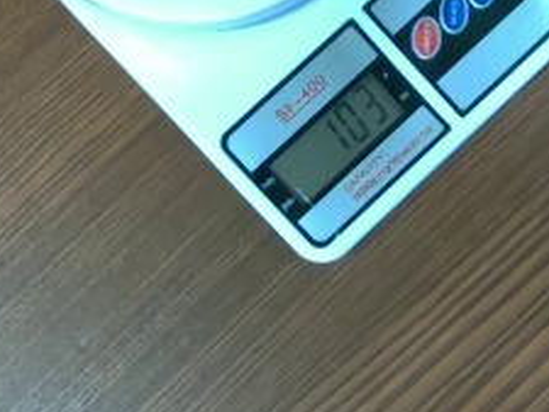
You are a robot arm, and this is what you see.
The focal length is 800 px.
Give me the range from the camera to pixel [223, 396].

roughly 30.7 centimeters

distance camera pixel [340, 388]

roughly 30.3 centimeters

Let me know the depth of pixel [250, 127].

roughly 29.3 centimeters

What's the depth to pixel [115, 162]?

roughly 31.9 centimeters

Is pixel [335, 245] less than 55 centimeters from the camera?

yes

